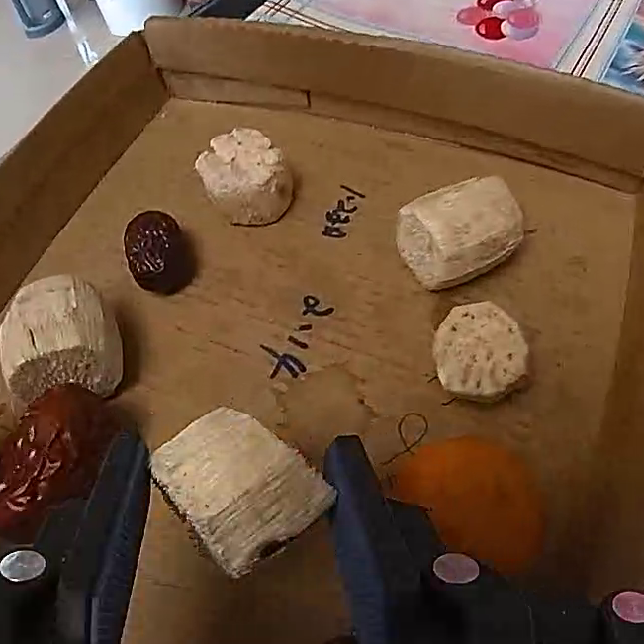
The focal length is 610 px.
- If the gripper were directly over the sugarcane chunk but should be over the orange at column 473, row 500, which way should it shift to correct the error, right or left?
- Right.
- Approaching the sugarcane chunk to sweep it over to the orange at column 473, row 500: come at it from the right or left, in camera terms?
- Left.
